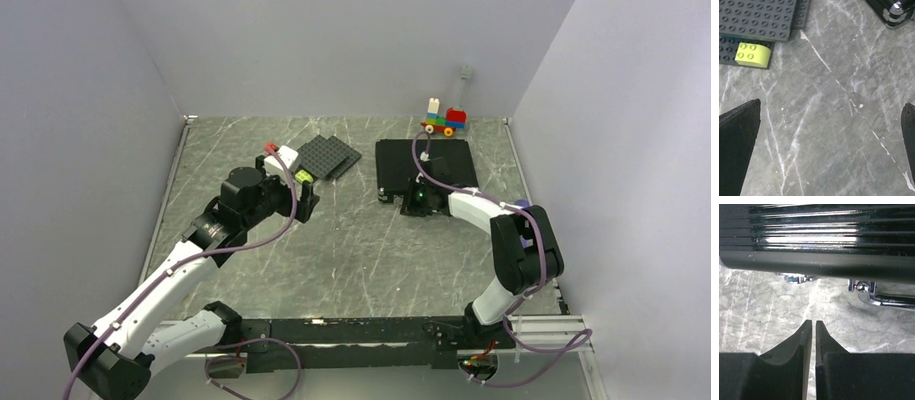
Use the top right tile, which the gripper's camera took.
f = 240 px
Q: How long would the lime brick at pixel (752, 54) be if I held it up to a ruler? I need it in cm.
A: 5.2 centimeters
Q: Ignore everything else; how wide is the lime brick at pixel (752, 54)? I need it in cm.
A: 3.6 centimeters
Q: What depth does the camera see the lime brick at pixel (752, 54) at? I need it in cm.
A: 38.9 centimeters
